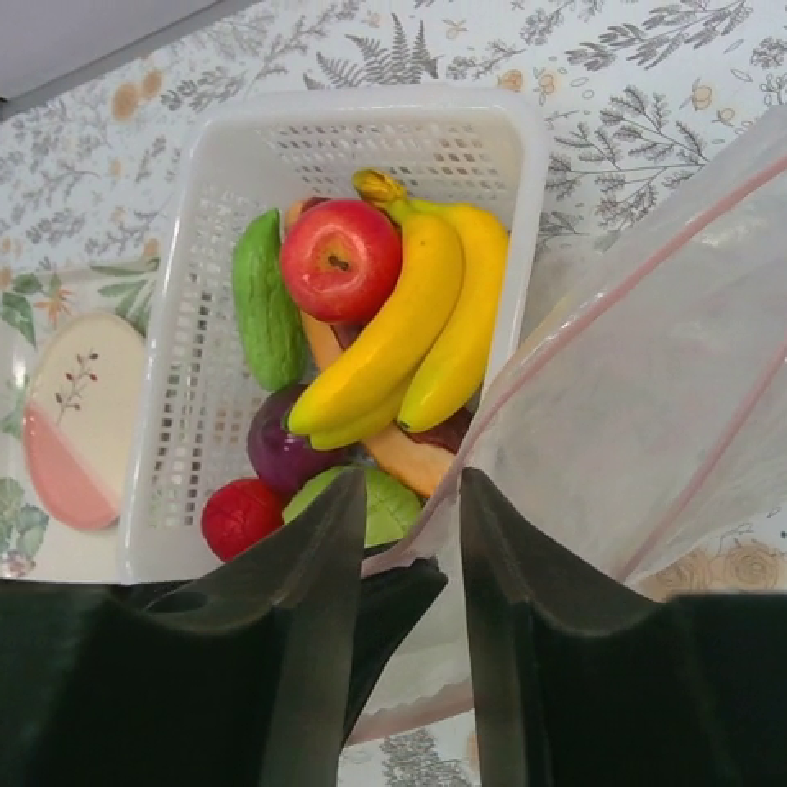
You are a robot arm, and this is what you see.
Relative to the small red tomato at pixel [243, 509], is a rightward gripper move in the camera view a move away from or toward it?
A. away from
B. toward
A

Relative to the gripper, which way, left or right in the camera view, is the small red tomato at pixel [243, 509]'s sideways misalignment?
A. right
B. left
B

